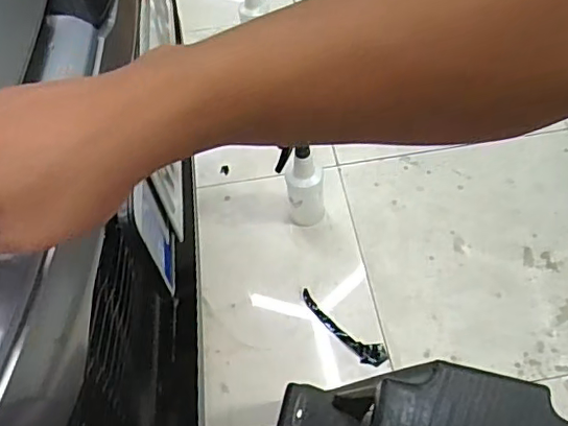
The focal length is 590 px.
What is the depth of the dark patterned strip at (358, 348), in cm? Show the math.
Edges: (302, 297), (387, 360)
Actual span ≈ 22.4 cm
Span in pixels = √((387 - 302)² + (360 - 297)²) = 106 px
Distance from the camera = focal length · actual span / span in pixels = 590 · 22.4 / 106 = 124.7 cm
